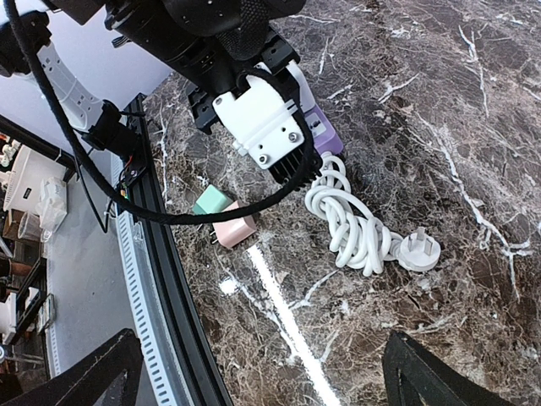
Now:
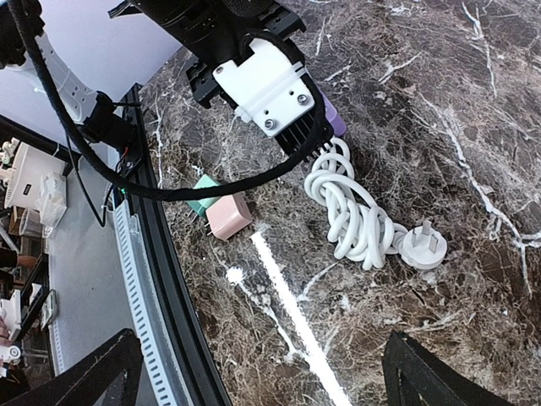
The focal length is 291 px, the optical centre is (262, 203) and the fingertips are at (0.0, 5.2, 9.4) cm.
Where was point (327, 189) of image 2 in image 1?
[326, 203]
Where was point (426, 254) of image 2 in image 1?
[422, 257]
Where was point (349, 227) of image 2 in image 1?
[349, 238]
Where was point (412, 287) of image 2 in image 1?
[408, 292]
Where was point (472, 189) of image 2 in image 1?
[464, 203]
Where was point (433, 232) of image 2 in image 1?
[427, 236]
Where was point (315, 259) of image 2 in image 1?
[317, 266]
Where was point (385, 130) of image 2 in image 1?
[383, 147]
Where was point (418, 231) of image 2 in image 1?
[414, 236]
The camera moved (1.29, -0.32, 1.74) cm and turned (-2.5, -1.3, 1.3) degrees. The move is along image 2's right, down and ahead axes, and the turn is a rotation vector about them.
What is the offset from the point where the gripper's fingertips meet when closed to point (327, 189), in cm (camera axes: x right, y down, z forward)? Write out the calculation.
In image 1: (326, 203)
Lens distortion: small
Corrected for the turn = (326, 203) rotated by (2.5, 1.3, -1.3) degrees = (333, 189)
Parallax in x = 333 − 327 = 6 px, too small to triangulate
Depth ≈ 25.6 cm
Right of the camera = (x − centre x) × depth / focal length = (327 − 262) × 25.6 / 291 = 5.7 cm
Down from the camera = (y − centre y) × depth / focal length = (189 − 203) × 25.6 / 291 = -1.2 cm
From the fingertips = (right, down, depth) − fingertips = (5.7, -1.2, 25.6) − (0.0, 5.2, 9.4) = (5.7, -6.4, 16.2) cm
Would the fingertips close on that exact spot? no
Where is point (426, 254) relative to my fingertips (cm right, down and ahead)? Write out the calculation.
In image 1: (422, 257)
Lens distortion: too large to triangulate
Depth ≈ 18.4 cm
Right of the camera ≈ 11.8 cm
Down from the camera ≈ 3.6 cm
From the fingertips = (right, down, depth) − fingertips = (11.8, 3.6, 18.4) − (0.0, 5.2, 9.4) = (11.8, -1.6, 9.0) cm
Would the fingertips close on that exact spot? no
